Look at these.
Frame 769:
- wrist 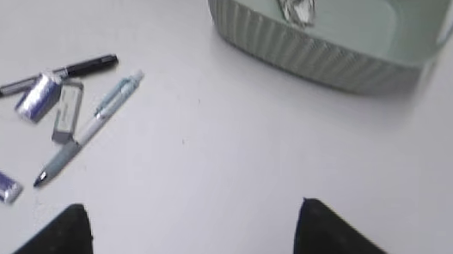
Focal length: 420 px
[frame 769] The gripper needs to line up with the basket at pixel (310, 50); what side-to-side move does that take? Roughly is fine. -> 4 inches right
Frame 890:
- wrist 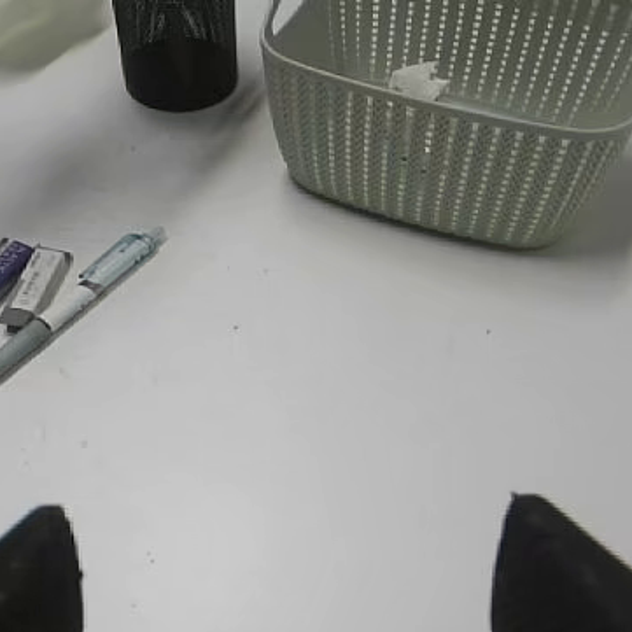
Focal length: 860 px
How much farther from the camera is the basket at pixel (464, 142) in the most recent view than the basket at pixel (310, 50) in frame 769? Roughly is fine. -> 3 inches
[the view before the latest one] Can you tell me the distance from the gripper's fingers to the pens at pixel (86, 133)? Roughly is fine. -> around 11 inches
